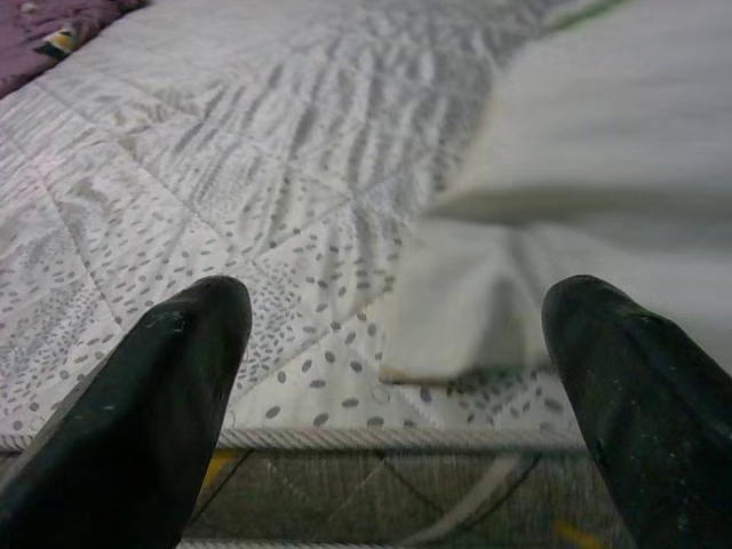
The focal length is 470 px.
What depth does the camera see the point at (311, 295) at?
About 30.2 cm
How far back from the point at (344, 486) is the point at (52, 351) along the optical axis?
About 8.6 cm
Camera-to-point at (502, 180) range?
About 22.1 cm
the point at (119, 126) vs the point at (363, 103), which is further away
The point at (119, 126)
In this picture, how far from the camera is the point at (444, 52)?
About 58.4 cm
